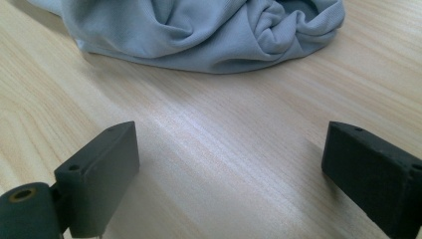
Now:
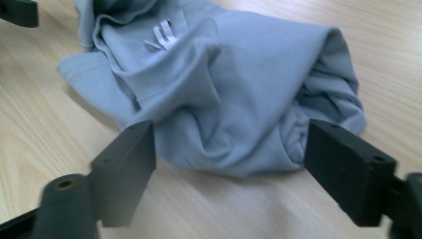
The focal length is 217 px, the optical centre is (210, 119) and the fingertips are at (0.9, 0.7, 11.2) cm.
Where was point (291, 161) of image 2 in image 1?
[261, 49]
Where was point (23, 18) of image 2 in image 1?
out of view
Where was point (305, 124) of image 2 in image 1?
[277, 11]
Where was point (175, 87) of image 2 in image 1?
out of view
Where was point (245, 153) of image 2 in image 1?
[208, 32]
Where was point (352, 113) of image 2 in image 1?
[330, 3]
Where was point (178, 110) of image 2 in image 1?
out of view
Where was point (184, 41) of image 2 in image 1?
out of view
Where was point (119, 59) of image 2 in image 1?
out of view
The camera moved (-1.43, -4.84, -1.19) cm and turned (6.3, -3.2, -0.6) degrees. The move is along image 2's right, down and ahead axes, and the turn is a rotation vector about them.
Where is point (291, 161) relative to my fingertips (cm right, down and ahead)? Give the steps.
In image 1: (261, 49)
Lens distortion: small
Corrected for the turn = (261, 49) rotated by (-6.3, 3.2, 0.6) degrees = (273, 74)
Disparity in y = 74 − 161 = -87 px
Pixels from centre = 74 − 119 = -45 px
Depth = (focal length × move down − pixels from centre × move ahead) ÷ disparity = (217 × (-4.84) − (-45) × (-1.19)) ÷ (-87) = (-1050.28 − 53.55) ÷ (-87) = -1103.83 ÷ (-87) = 12.7 cm
Right of the camera = (x − centre x) × depth ÷ focal length = (291 − 210) × 12.7 ÷ 217 = 4.7 cm
Down from the camera = (y − centre y) × depth ÷ focal length = (161 − 119) × 12.7 ÷ 217 = 2.5 cm
From the fingertips = (right, down, depth) − fingertips = (4.7, 2.5, 12.7) − (0.9, 0.7, 11.2) = (3.8, 1.8, 1.5) cm
If I closed now, would that point be between the fingertips? no
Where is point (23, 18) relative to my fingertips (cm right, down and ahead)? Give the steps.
In image 1: out of view, so can't triangulate
Estimated depth ≈ 16.7 cm
Right of the camera = (x − centre x) × depth ÷ focal length = (23 − 210) × 16.7 ÷ 217 = -14.4 cm
Down from the camera = (y − centre y) × depth ÷ focal length = (18 − 119) × 16.7 ÷ 217 = -7.8 cm
From the fingertips = (right, down, depth) − fingertips = (-14.4, -7.8, 16.7) − (0.9, 0.7, 11.2) = (-15.3, -8.5, 5.5) cm
If I closed now, would that point be between the fingertips? no
